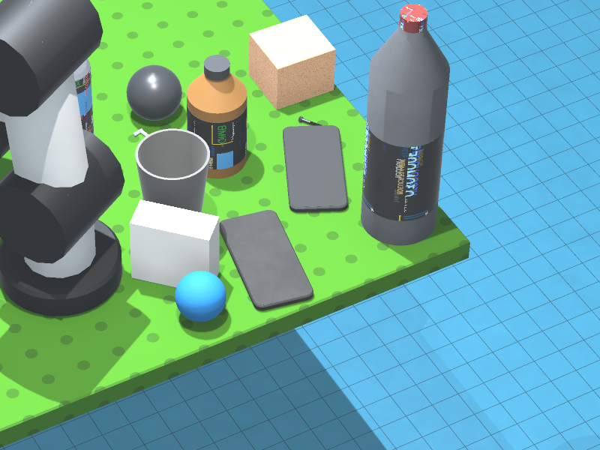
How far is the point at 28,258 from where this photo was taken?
2.637m

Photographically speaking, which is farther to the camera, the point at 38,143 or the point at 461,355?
the point at 461,355

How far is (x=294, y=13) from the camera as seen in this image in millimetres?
4298

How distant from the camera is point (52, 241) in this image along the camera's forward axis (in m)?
2.594

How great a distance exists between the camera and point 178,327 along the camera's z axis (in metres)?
2.672

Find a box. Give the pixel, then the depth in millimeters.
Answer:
(172, 243), 2664 millimeters

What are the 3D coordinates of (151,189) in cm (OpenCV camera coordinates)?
(-16.7, -4.0, 269.8)

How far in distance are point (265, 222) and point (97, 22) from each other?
1.263 ft

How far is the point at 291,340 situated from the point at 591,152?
26.29 inches

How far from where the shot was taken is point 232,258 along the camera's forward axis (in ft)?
9.010

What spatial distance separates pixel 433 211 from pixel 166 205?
1.019ft

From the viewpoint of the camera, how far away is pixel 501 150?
13.319ft

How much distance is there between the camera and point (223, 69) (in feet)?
9.031

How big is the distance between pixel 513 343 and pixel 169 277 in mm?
1155

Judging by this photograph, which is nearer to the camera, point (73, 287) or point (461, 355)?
point (73, 287)

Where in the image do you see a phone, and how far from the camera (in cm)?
[314, 169], 284.4 cm

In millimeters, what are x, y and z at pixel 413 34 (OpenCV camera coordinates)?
(122, -204, 2582)

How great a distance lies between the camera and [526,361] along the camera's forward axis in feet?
12.217

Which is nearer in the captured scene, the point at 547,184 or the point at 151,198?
the point at 151,198
